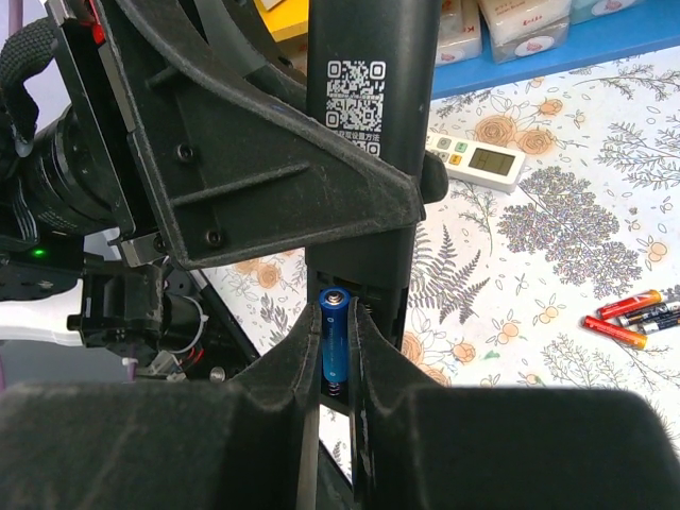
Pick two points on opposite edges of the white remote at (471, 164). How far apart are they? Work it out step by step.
Actual size ≈ 4.0 cm
Endpoints: (467, 181), (477, 141)
Apparent size = sqrt((477 - 467)^2 + (181 - 141)^2) = 41 px
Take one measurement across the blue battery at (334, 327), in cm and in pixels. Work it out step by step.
Actual size ≈ 3.5 cm
Endpoints: (334, 287), (334, 390)
Apparent size = 390 - 287 = 103 px
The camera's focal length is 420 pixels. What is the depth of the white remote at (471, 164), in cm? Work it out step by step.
Distance = focal length * actual size / apparent size = 420 * 4.0 / 41 = 41.0 cm
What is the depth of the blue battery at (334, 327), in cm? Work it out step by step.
Distance = focal length * actual size / apparent size = 420 * 3.5 / 103 = 14.3 cm
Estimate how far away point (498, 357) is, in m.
0.354
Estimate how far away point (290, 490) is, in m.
0.058
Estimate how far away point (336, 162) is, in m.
0.120
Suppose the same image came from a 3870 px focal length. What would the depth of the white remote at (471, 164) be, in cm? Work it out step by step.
Distance = focal length * actual size / apparent size = 3870 * 4.0 / 41 = 377.6 cm
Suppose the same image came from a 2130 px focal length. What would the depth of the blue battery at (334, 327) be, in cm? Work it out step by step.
Distance = focal length * actual size / apparent size = 2130 * 3.5 / 103 = 72.4 cm
